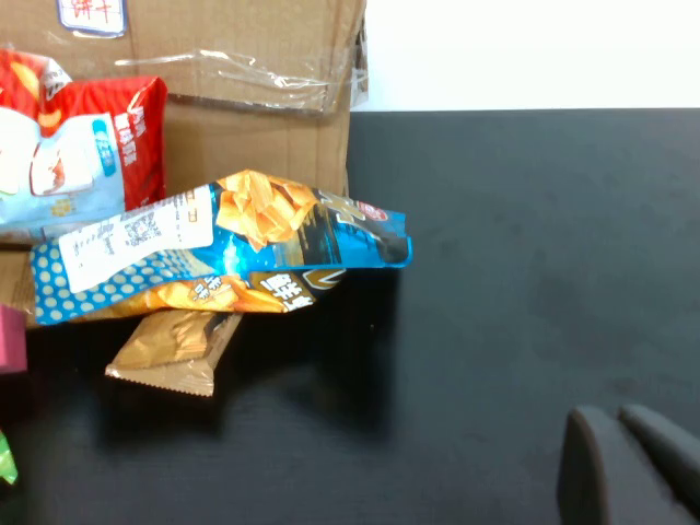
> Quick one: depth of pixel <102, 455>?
344 mm
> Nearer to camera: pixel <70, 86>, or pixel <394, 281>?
Pixel <70, 86>
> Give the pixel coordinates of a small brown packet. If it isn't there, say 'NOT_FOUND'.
<174, 350>
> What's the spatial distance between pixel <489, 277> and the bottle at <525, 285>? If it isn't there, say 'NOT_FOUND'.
NOT_FOUND
